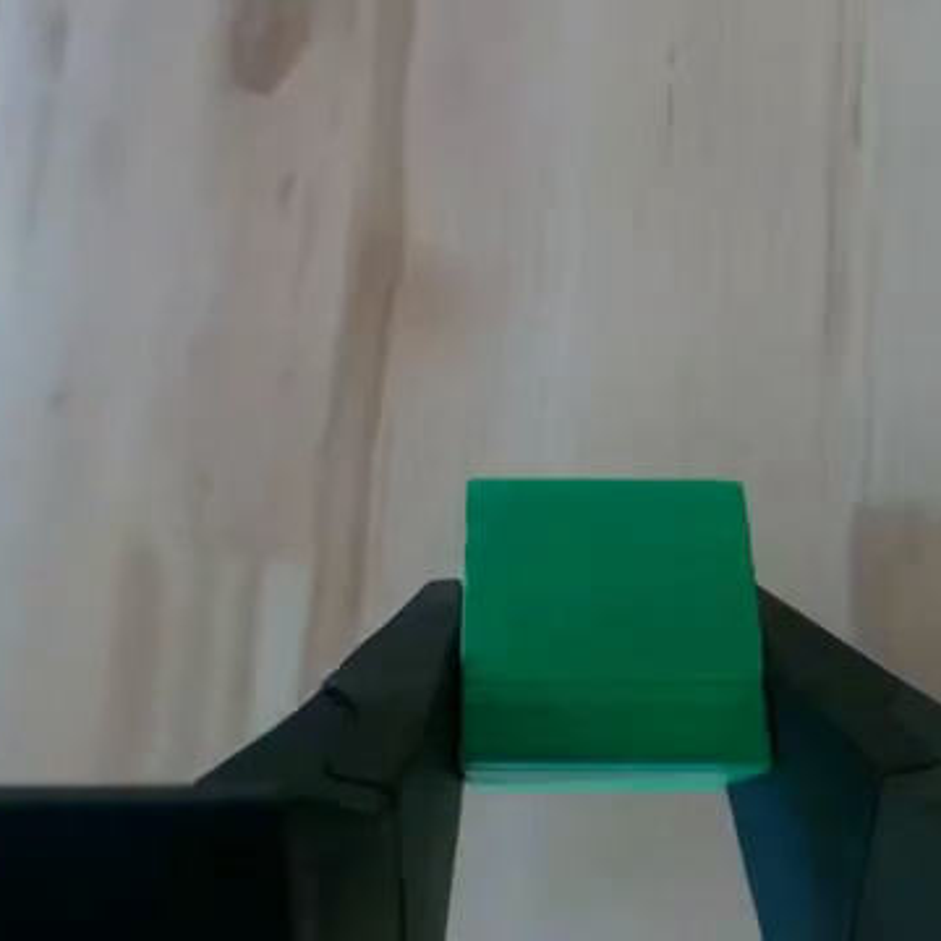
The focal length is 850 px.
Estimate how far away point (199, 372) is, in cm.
16.3
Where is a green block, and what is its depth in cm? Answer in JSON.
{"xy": [607, 610], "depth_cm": 8.0}
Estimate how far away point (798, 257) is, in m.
0.147
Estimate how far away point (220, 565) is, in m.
0.157
